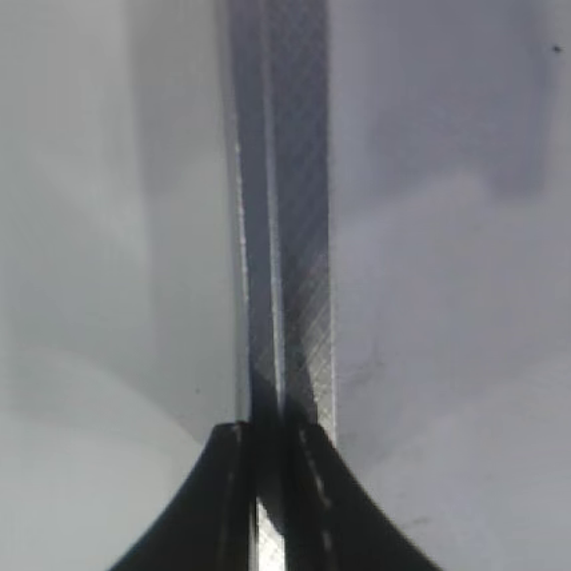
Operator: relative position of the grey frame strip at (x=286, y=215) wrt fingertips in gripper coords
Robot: right: 0.2 cm; up: 4.8 cm; forward: 1.4 cm
